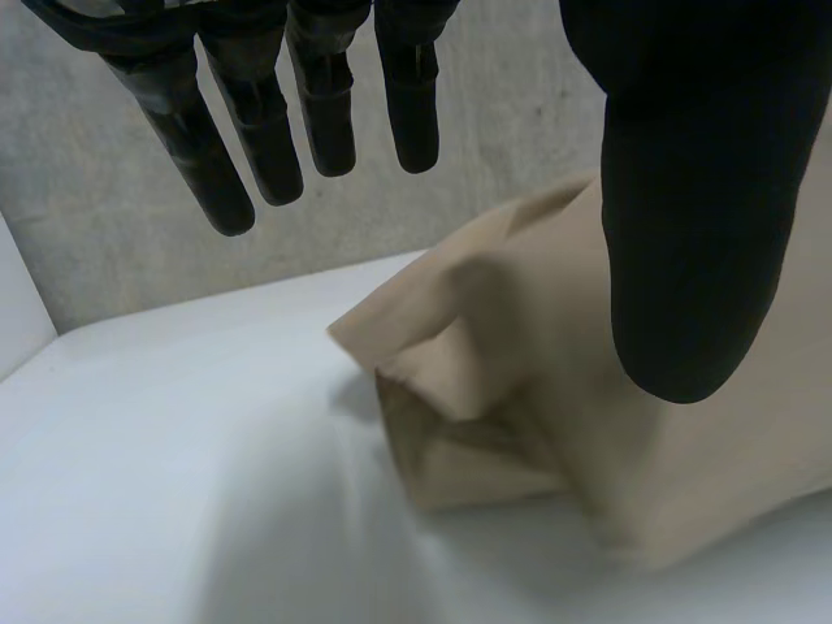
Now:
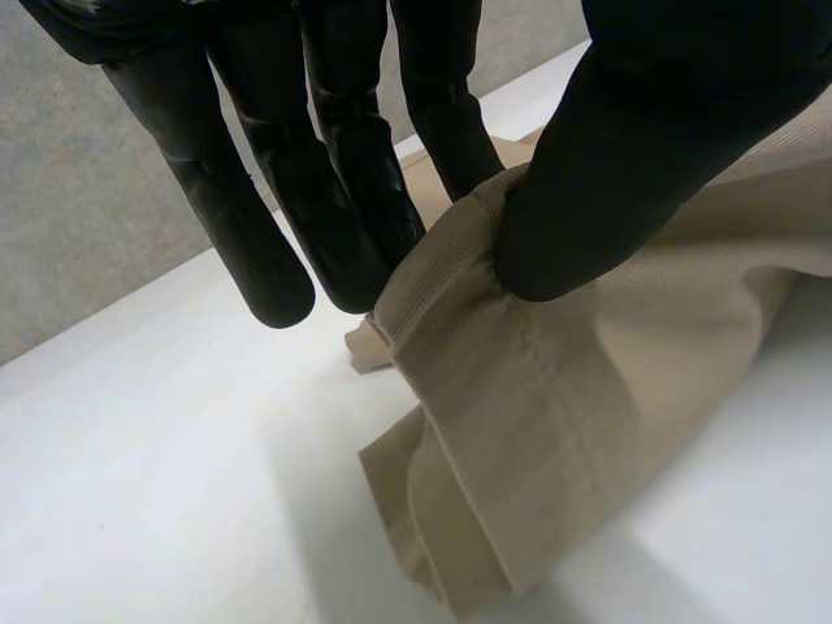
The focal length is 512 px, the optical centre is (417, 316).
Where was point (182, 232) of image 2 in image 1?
[301, 249]
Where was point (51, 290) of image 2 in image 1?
[172, 266]
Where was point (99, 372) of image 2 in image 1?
[187, 356]
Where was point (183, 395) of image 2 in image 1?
[256, 409]
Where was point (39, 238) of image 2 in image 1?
[180, 219]
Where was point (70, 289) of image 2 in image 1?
[188, 270]
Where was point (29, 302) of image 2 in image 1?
[150, 271]
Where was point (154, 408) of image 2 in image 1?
[225, 412]
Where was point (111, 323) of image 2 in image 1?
[211, 312]
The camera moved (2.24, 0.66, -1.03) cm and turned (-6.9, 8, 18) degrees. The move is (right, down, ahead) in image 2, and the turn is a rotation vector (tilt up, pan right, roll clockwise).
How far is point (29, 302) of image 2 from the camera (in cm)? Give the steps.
Match in image 1: (150, 271)
Lens distortion: small
With the camera's turn undone = (150, 271) rotated by (6.9, -8, -18) degrees = (38, 308)
Shift in x = 38 - 29 = 9 px, too small to triangulate
Depth by eye: about 59.7 cm
